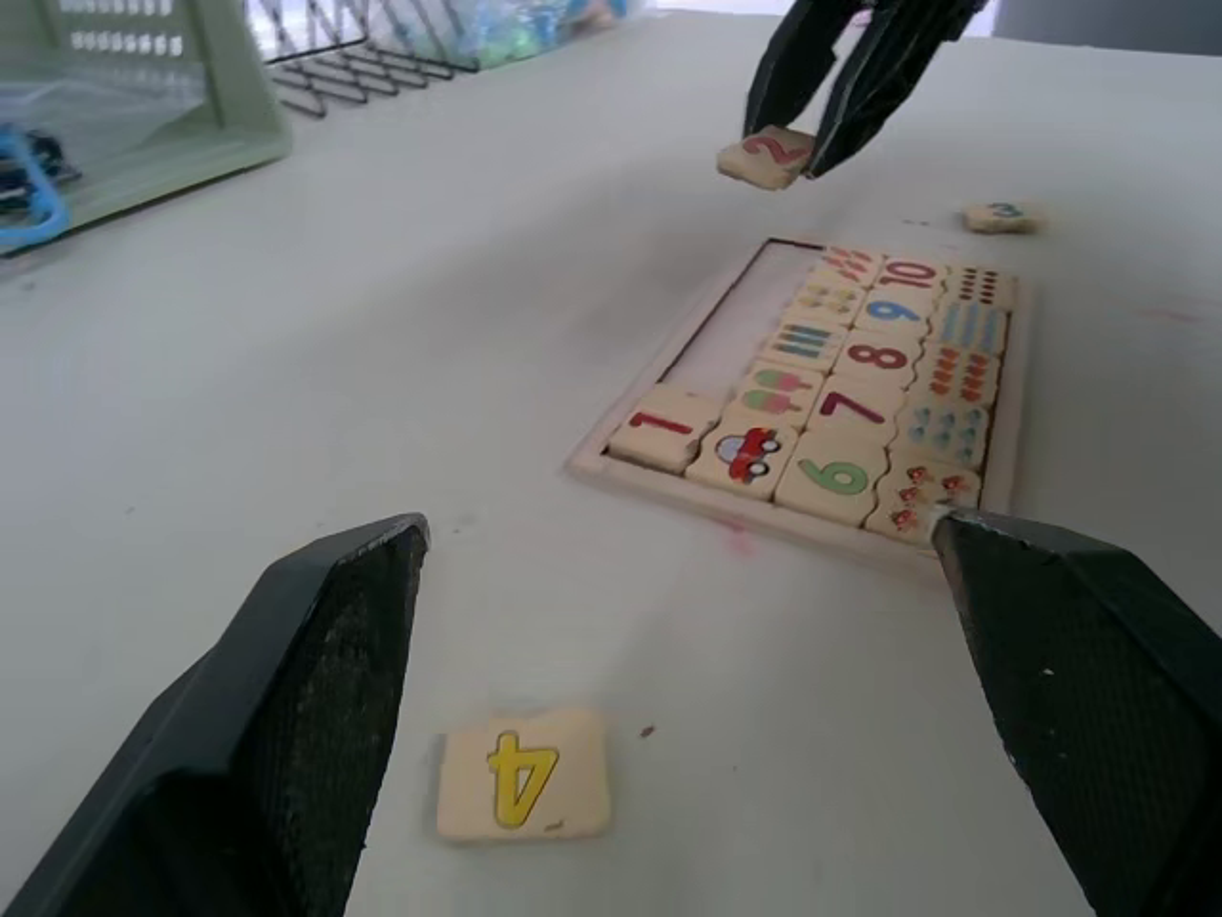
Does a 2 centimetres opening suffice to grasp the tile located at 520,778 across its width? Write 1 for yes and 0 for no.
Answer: 0
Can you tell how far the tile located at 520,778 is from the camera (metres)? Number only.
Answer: 0.156
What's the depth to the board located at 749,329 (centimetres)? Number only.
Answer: 29.8
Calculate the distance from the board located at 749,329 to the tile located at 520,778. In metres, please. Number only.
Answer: 0.199
